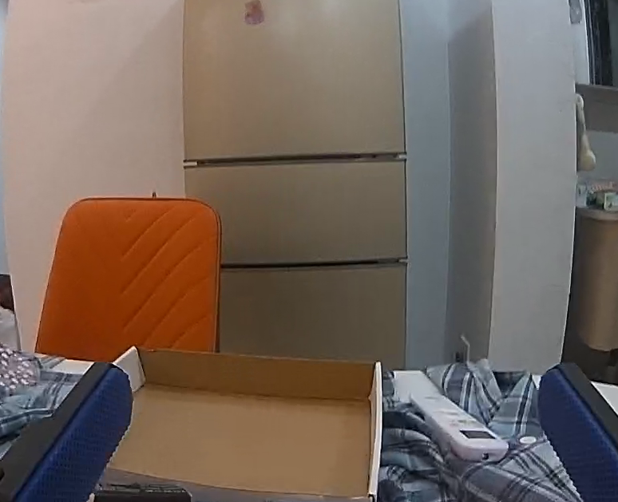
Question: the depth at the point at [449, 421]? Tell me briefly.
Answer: That's 0.36 m.

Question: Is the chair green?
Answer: No, the chair is orange.

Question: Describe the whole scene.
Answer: Two blue textured gripper fingers frame a table holding an open cardboard box, crumpled plaid fabric and a white handheld device. Behind the table are an orange chair with a stitched backrest and a tall beige refrigerator. Pale walls surround them, with part of another area visible on the right.

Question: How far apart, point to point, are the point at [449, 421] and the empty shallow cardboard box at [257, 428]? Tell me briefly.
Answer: Around 0.16 m, point to point.

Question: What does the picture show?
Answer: An open, empty cardboard box sits on a table with plaid cloth around it, in front of an orange chair and a tall beige fridge.

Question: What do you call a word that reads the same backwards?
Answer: A palindrome

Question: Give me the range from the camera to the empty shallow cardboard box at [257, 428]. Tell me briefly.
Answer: 0.40 m, roughly.

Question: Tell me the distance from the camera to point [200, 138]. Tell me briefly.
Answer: Looks like 1.10 m.

